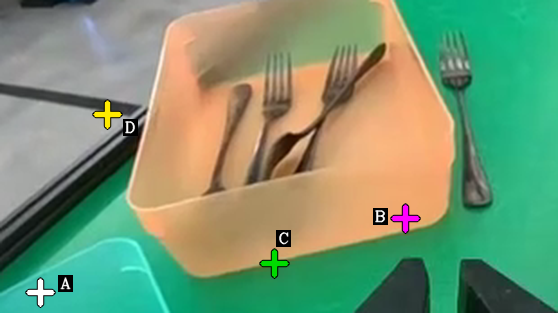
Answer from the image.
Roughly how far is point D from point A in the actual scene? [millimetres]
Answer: Approx. 2069 mm
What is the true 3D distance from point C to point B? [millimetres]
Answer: Approx. 84 mm
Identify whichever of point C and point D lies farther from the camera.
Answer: Point D
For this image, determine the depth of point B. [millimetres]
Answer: Approx. 337 mm
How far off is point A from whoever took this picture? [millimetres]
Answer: Approx. 303 mm
